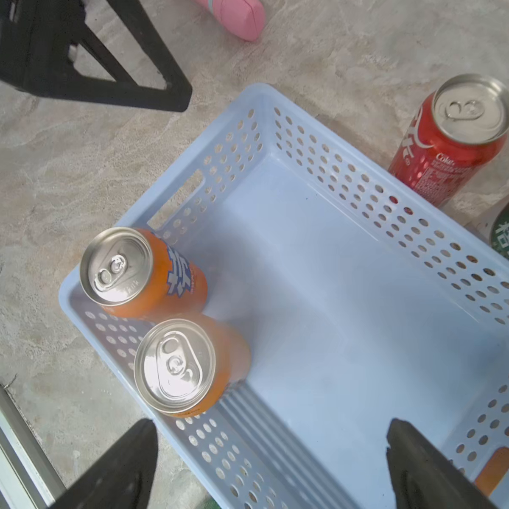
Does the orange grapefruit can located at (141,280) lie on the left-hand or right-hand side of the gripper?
left
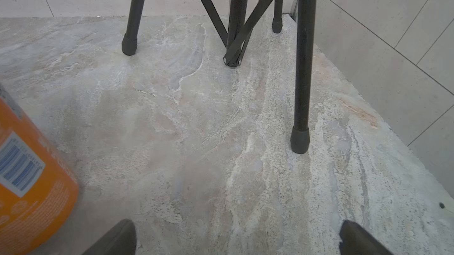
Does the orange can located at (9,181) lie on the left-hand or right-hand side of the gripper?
left
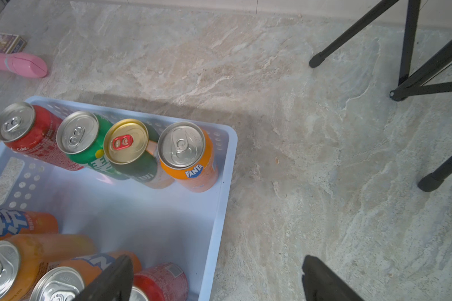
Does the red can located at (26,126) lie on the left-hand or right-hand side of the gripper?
left
